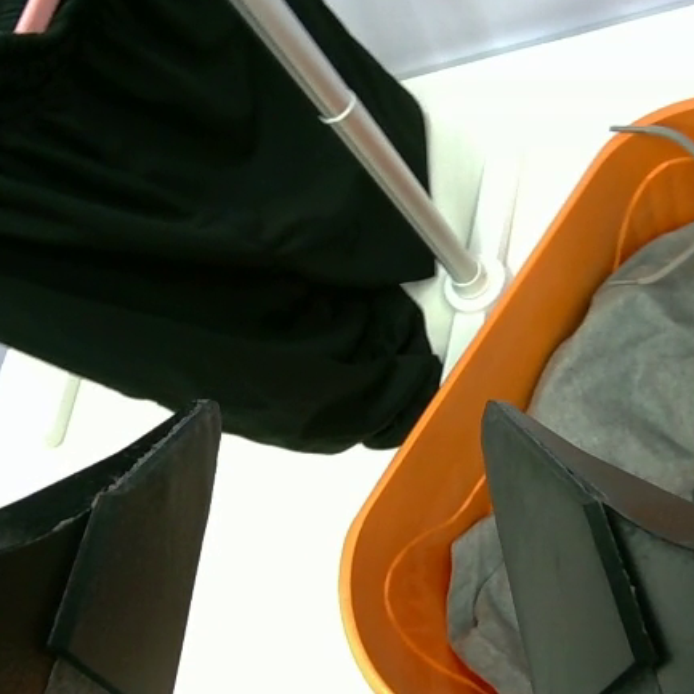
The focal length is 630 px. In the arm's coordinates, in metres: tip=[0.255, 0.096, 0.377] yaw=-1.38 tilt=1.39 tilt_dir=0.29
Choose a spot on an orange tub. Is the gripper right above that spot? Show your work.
Orange tub: at (632, 193)
Spot straight below the gripper: (596, 579)
Offset right in the picture ≈ 0.082 m
Offset up in the picture ≈ 0.217 m
Picture right, in the arm's axes = (cos(yaw), sin(yaw)) = (cos(-1.38), sin(-1.38)) = (0.190, -0.982)
Picture up, in the arm's axes = (-sin(yaw), cos(yaw)) = (0.982, 0.190)
Move = offset right * picture right + offset up * picture up = 0.082 * (0.190, -0.982) + 0.217 * (0.982, 0.190) = (0.229, -0.039) m
New position = tip + move = (0.255, 0.096) + (0.229, -0.039) = (0.484, 0.057) m
Length of the move = sqrt(0.229^2 + (-0.039)^2) = 0.232 m
Lined up (within 0.02 m)? 0.232 >= 0.02, so no
